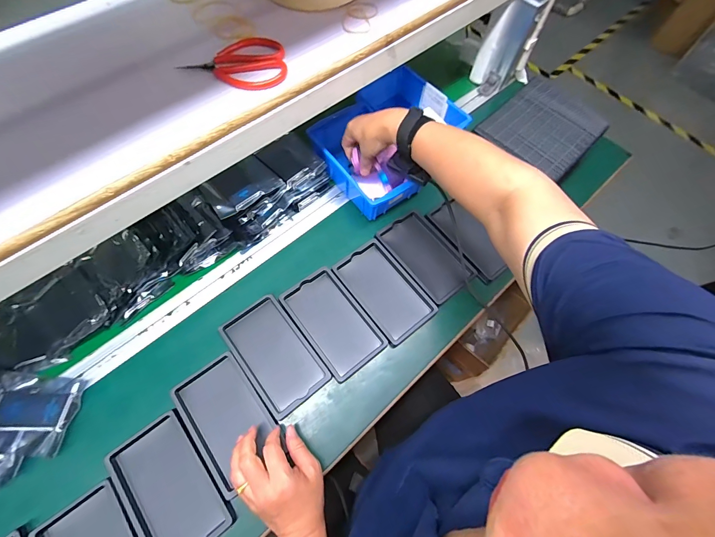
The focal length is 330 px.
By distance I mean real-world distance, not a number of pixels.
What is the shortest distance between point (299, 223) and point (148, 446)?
1.286 feet

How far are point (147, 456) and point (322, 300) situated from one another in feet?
1.026

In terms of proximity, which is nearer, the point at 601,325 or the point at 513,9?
the point at 601,325

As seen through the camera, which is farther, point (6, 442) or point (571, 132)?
point (571, 132)

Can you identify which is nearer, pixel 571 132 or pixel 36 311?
pixel 36 311

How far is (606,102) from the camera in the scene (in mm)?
1846

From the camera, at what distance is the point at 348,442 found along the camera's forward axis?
0.431 metres

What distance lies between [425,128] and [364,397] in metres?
0.377

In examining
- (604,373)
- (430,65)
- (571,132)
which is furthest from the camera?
(430,65)

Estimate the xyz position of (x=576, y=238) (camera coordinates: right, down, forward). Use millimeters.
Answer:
(193, -26, 289)

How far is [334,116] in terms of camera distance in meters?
0.584

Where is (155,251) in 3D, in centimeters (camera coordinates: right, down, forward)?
(-29.4, -2.5, 47.5)

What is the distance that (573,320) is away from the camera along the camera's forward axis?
264mm

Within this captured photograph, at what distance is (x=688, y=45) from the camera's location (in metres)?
1.792

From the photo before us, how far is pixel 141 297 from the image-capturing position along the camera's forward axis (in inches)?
19.62

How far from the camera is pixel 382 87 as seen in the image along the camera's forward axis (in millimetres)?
656

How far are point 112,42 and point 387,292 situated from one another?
0.514 meters

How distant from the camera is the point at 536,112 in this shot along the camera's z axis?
22.57 inches

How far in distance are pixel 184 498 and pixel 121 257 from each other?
34.9 centimetres

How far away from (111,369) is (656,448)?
59.6 cm

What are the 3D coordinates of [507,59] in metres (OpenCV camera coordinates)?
(0.310, -0.431, 0.675)

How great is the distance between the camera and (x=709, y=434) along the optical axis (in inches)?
6.55

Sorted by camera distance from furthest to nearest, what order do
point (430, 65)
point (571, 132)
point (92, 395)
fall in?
point (430, 65) → point (571, 132) → point (92, 395)
